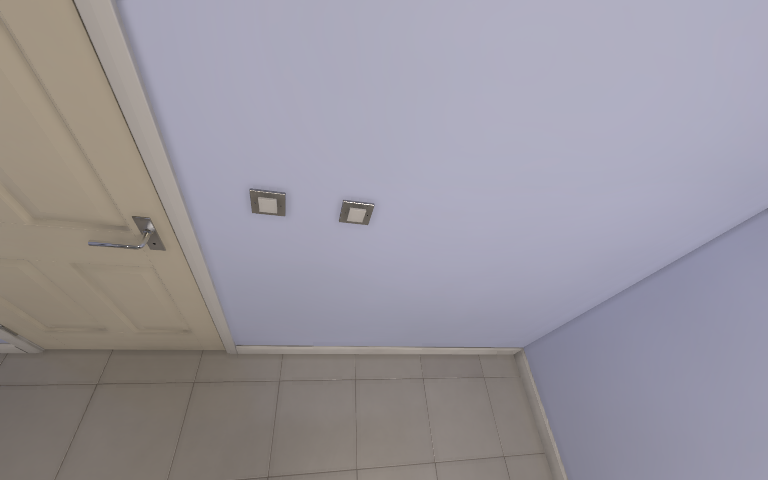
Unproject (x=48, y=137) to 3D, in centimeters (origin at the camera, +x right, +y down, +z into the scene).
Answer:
(-67.7, -20.7, 62.7)

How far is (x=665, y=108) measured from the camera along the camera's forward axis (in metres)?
0.673

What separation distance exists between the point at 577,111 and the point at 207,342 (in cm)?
174.9

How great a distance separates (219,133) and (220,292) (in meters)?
0.717

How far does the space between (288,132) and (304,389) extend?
1.430m

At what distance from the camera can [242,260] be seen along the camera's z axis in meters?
1.006

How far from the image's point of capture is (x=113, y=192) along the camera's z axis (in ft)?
2.449

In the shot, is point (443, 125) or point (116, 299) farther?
point (116, 299)

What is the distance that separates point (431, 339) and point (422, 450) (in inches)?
21.64

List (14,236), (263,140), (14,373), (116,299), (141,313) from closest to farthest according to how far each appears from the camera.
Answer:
1. (263,140)
2. (14,236)
3. (116,299)
4. (141,313)
5. (14,373)

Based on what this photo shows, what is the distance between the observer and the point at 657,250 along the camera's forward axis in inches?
45.33

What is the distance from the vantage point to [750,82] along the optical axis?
2.096 ft

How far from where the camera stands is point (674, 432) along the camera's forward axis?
1175mm

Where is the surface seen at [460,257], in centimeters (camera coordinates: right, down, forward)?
(26.8, 6.1, 108.9)

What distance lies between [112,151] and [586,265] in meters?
1.492

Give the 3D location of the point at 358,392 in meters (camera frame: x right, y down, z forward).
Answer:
(-0.139, 0.831, 1.693)

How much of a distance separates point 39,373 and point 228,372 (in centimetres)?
79.1

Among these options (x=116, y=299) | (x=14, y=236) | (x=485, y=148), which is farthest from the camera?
(x=116, y=299)

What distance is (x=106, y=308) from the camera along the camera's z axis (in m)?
1.196

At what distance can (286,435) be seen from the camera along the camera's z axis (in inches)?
58.99

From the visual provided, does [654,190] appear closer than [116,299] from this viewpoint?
Yes

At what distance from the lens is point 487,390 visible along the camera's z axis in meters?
1.879

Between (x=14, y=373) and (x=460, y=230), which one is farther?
(x=14, y=373)
